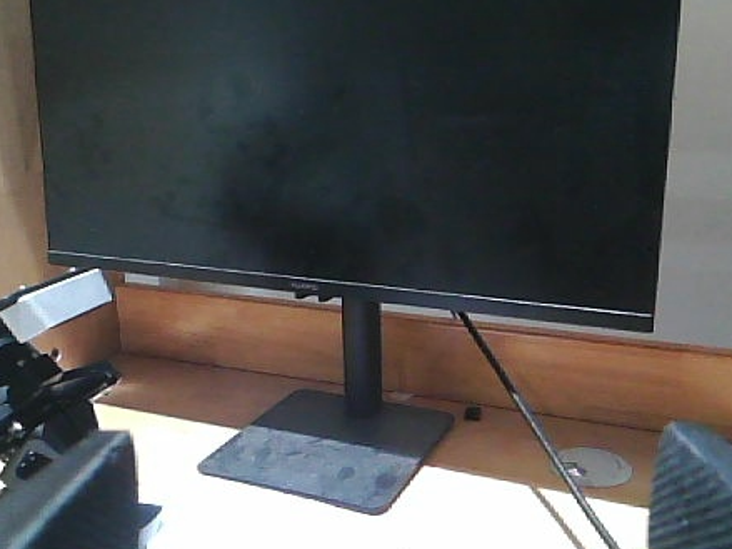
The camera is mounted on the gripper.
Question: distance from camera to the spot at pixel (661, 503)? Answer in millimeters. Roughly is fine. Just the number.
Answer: 114

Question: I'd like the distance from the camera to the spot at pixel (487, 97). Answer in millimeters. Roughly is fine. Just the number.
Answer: 577

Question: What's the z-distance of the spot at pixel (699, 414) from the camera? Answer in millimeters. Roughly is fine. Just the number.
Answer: 729

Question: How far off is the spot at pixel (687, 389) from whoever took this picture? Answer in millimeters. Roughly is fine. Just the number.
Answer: 728

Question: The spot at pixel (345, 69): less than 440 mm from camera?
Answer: No

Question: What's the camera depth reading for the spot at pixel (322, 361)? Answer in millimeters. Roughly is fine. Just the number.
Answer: 879

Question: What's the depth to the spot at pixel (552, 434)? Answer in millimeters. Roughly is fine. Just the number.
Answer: 750

